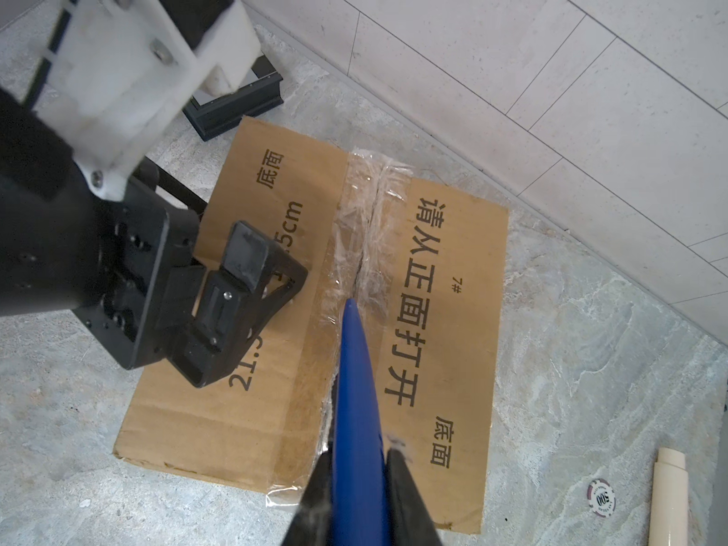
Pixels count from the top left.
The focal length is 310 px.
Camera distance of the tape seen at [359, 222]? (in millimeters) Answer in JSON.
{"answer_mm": 216}
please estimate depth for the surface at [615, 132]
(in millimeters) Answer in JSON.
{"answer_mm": 393}
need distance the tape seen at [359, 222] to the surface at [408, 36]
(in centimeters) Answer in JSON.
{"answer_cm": 34.2}
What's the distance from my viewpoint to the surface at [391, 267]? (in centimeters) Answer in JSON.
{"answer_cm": 21.1}
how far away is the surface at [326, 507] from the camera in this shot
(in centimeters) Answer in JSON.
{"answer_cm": 6.3}
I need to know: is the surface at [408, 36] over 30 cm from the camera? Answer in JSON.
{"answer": true}
